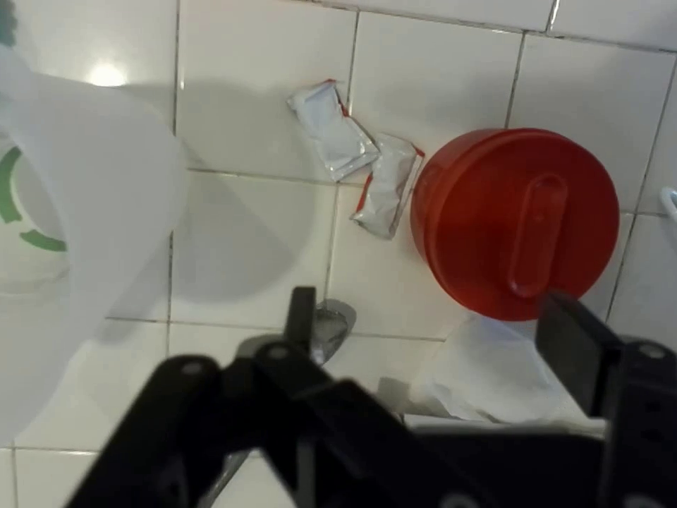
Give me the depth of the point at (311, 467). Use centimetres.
10.2 cm.

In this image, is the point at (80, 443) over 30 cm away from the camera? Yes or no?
Yes.

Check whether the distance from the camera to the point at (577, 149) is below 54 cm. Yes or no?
Yes.

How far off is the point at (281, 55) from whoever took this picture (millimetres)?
330 mm.

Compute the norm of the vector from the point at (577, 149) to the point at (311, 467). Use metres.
0.264 m.

